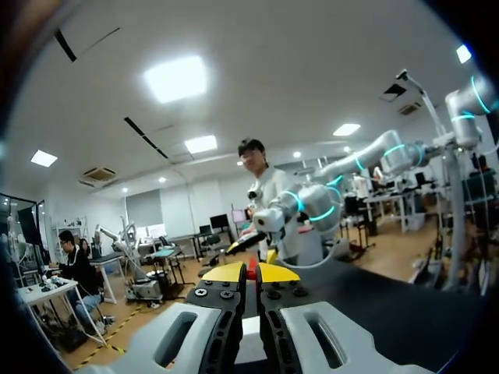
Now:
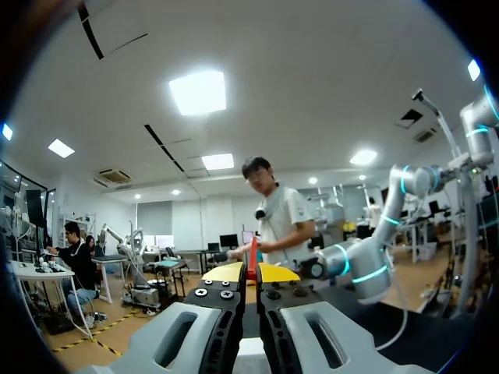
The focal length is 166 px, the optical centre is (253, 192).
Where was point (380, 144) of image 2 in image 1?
[364, 117]
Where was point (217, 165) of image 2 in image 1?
[200, 148]
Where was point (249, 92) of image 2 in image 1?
[228, 73]
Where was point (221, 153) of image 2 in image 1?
[203, 136]
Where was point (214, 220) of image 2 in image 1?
[202, 202]
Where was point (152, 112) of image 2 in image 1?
[130, 104]
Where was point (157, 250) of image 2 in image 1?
[151, 241]
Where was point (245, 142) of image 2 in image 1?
[227, 123]
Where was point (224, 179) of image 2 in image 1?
[208, 161]
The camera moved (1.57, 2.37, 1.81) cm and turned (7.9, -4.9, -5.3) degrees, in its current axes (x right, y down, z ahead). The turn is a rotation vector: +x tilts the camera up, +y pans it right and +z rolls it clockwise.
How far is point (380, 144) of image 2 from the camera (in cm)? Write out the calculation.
In image 1: (364, 117)
Lens distortion: too large to triangulate
Depth by eye ≈ 300.0 cm
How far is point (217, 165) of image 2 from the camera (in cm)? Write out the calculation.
In image 1: (200, 148)
Lens distortion: small
With the camera's turn undone = (200, 148) rotated by (-7.9, 4.9, 5.3) degrees = (220, 169)
Shift in y = 169 − 165 = 4 px, too small to triangulate
Depth by eye ≈ 336.7 cm
